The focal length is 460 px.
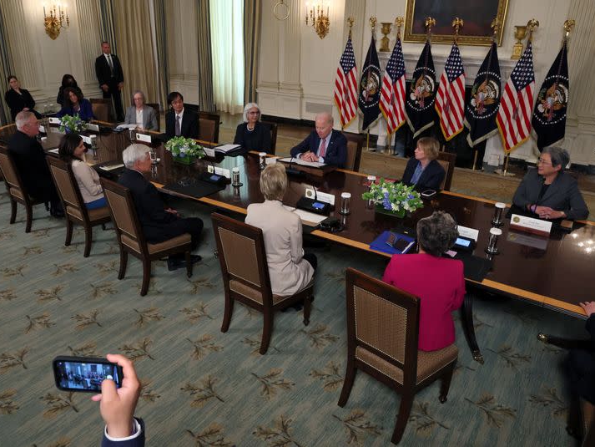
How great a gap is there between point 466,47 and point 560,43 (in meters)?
1.23

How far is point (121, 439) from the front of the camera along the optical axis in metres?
0.88

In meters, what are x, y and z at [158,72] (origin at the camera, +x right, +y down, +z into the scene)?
(-3.28, -3.56, 10.81)

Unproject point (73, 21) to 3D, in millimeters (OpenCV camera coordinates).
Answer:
(-4241, -3815, 8626)

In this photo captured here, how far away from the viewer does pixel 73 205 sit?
421cm

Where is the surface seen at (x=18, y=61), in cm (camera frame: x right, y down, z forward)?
(-491, -285, 801)

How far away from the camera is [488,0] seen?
21.9 feet

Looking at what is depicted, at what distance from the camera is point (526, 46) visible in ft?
20.8

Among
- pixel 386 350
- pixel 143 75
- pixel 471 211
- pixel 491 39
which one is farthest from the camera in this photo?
pixel 143 75

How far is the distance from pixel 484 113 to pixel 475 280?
505cm

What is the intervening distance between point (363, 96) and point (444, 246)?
20.1 feet

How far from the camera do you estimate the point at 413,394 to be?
2.33m

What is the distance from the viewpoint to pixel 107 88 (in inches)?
358

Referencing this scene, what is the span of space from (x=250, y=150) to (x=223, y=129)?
478 centimetres

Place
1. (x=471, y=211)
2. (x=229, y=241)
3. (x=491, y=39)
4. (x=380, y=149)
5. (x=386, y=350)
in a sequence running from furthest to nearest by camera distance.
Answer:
(x=380, y=149) > (x=491, y=39) > (x=471, y=211) > (x=229, y=241) > (x=386, y=350)

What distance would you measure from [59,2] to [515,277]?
904cm

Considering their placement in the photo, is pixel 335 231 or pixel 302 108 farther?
pixel 302 108

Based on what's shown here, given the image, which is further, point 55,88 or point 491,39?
point 55,88

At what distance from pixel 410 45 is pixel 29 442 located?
23.8 feet

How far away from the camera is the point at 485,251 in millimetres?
2890

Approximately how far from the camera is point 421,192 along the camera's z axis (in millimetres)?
3851

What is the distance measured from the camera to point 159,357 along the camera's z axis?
3.05 meters

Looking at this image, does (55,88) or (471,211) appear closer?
(471,211)
